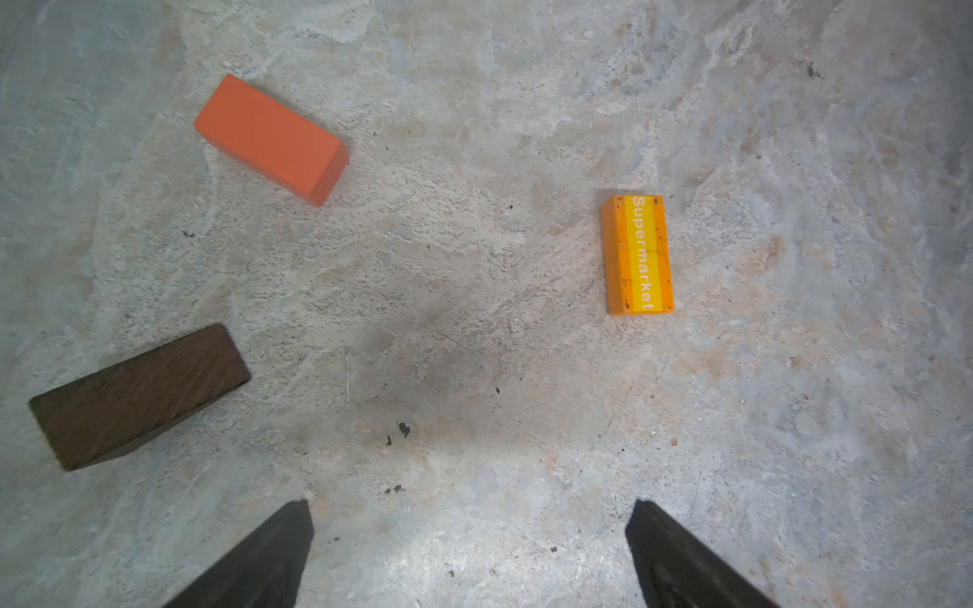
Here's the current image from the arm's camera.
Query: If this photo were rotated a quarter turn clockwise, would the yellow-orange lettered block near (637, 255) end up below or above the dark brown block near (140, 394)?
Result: Below
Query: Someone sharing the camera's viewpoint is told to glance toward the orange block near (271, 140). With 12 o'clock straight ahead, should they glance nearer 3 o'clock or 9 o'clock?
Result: 9 o'clock
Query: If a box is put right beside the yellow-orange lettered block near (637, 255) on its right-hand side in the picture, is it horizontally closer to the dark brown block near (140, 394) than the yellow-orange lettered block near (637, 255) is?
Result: No
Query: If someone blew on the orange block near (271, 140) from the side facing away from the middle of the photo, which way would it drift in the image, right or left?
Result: Right
